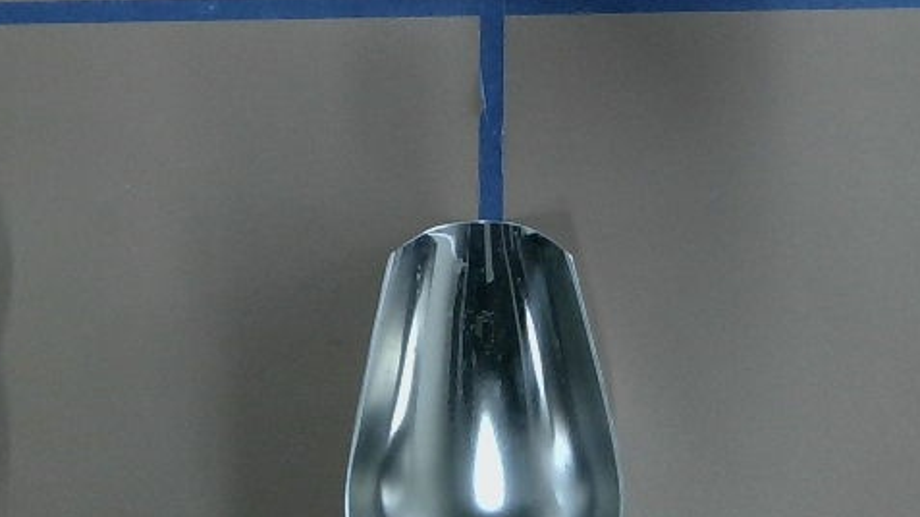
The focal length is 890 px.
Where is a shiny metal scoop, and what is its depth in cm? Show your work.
Pixel: (483, 473)
Edges: (357, 419), (610, 419)
Apparent span = 610 - 357 = 253 px
Real span ≈ 9.5 cm
Depth = focal length × real span / apparent span = 890 × 9.5 / 253 = 33.4 cm
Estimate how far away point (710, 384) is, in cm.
35.1
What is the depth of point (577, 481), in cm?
32.5
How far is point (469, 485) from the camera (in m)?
0.32
